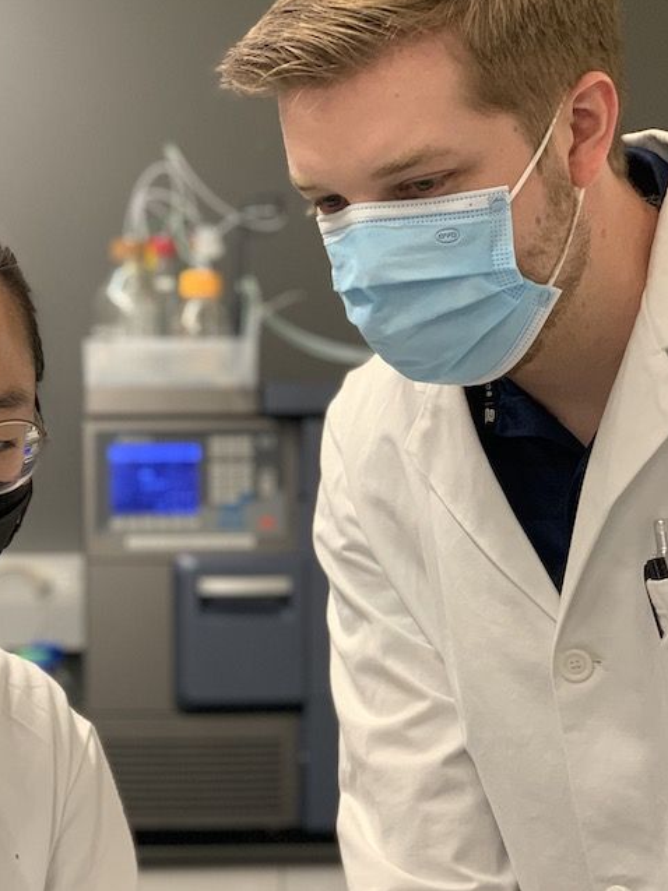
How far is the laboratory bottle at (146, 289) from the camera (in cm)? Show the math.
Opposite edges: (146, 240), (146, 335)
Physical size: about 16.7 cm
Size in the image = 335 - 240 = 95 px
Focal length: about 1630 px
Distance = focal length * physical size / size in the image = 1630 * 16.7 / 95 = 286.5 cm
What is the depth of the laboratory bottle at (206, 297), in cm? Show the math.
Opposite edges: (202, 266), (202, 336)
Physical size: about 12.3 cm
Size in the image = 336 - 266 = 70 px
Distance = focal length * physical size / size in the image = 1630 * 12.3 / 70 = 286.4 cm
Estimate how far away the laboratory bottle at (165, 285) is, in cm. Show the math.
Opposite edges: (158, 234), (173, 334)
Physical size: about 17.9 cm
Size in the image = sqrt((173 - 158)^2 + (334 - 234)^2) = 101 px
Distance = focal length * physical size / size in the image = 1630 * 17.9 / 101 = 288.9 cm
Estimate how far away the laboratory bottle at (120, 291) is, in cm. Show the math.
Opposite edges: (130, 239), (122, 333)
Physical size: about 16.8 cm
Size in the image = sqrt((130 - 122)^2 + (333 - 239)^2) = 94 px
Distance = focal length * physical size / size in the image = 1630 * 16.8 / 94 = 291.3 cm
